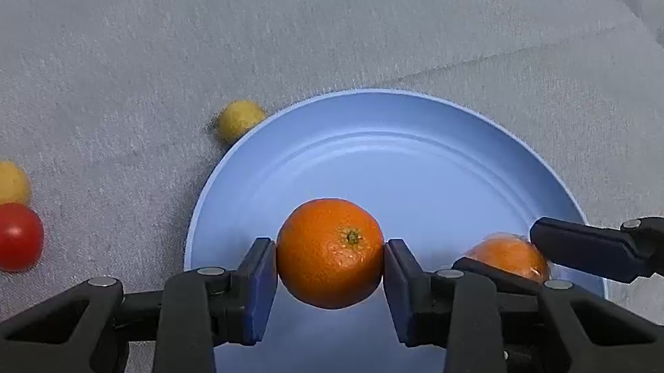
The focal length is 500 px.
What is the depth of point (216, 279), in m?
0.104
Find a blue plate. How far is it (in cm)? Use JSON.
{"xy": [444, 179], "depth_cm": 26.4}
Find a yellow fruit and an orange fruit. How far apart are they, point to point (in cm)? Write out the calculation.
Yellow fruit: at (6, 183), depth: about 19.7 cm
Orange fruit: at (329, 245), depth: about 14.8 cm
Gap in the image plane: about 15.3 cm
Depth gap = 19.7 - 14.8 = 4.9 cm
Total distance = sqrt(gap in the image plane^2 + depth gap^2) = sqrt(15.3^2 + 4.9^2) = 16.1 cm
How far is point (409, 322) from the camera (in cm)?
10.1
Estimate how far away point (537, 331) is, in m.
0.085
